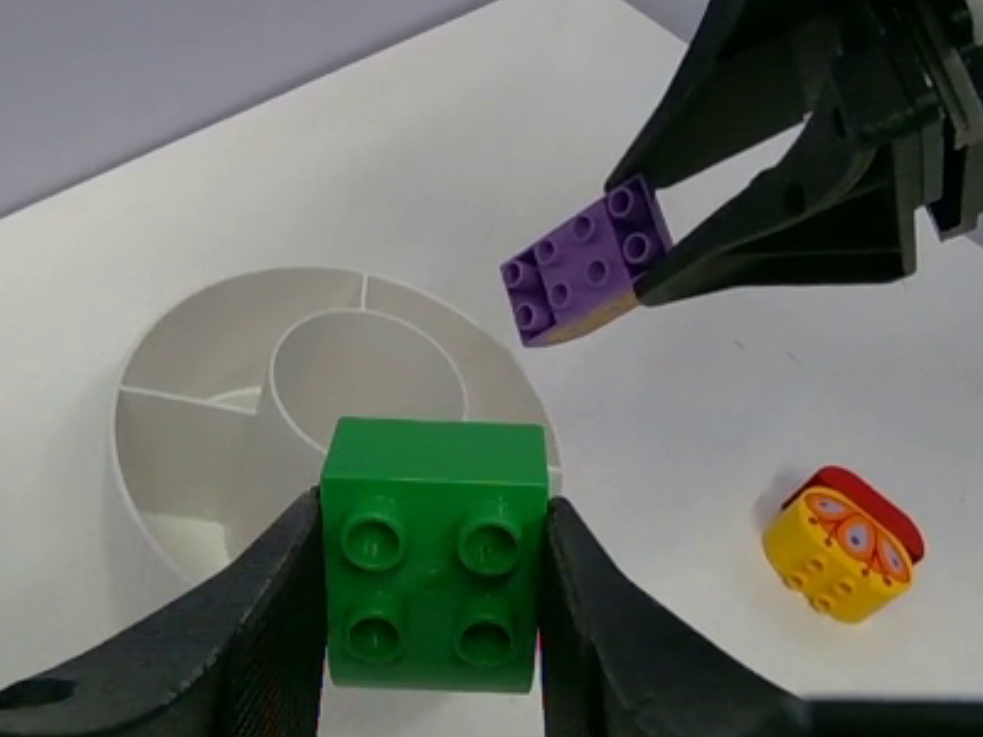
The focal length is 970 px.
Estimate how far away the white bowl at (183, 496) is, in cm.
35.0
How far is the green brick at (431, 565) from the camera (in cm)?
14.2
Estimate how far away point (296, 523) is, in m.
0.130
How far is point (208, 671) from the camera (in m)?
0.082
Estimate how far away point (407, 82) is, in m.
0.618
